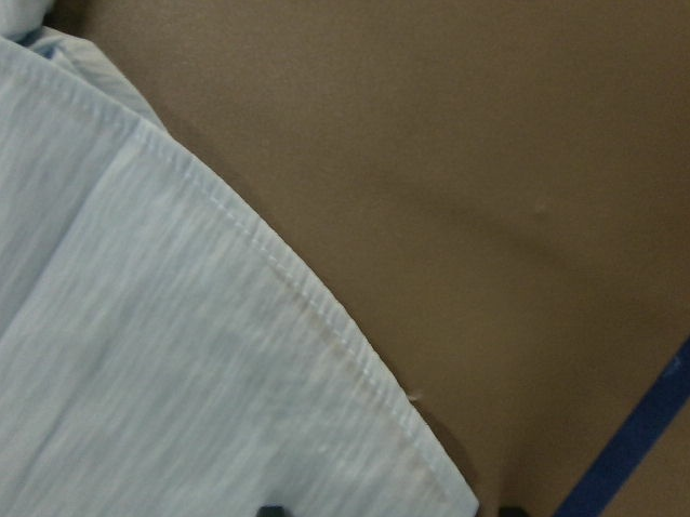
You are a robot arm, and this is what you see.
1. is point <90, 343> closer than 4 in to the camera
No.
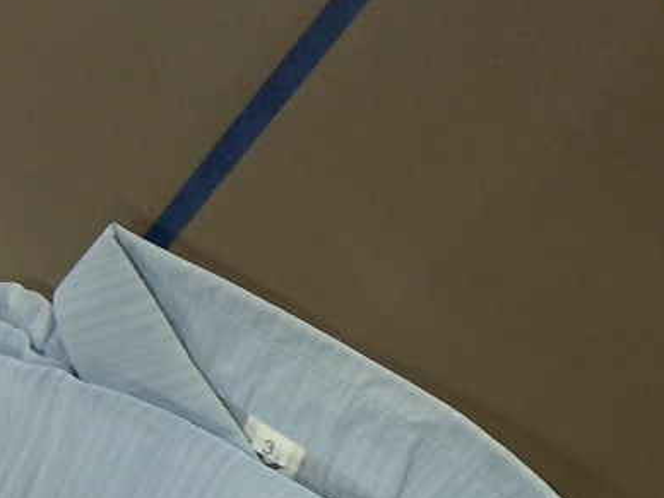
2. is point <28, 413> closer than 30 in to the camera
Yes.
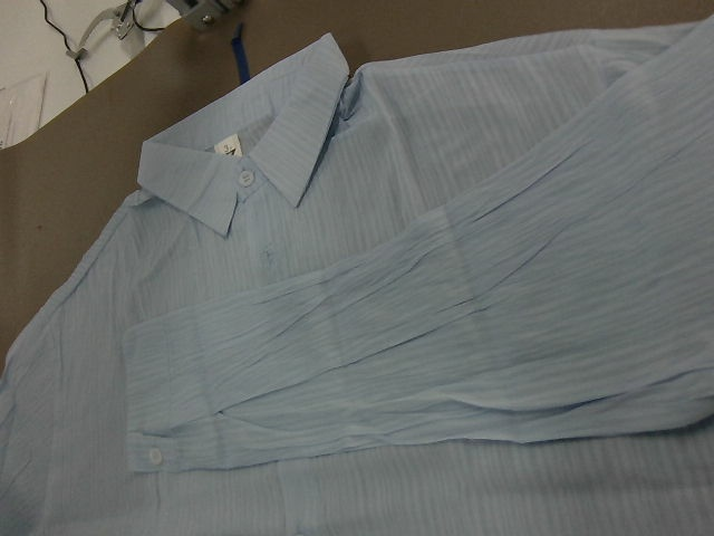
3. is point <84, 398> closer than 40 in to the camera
Yes.
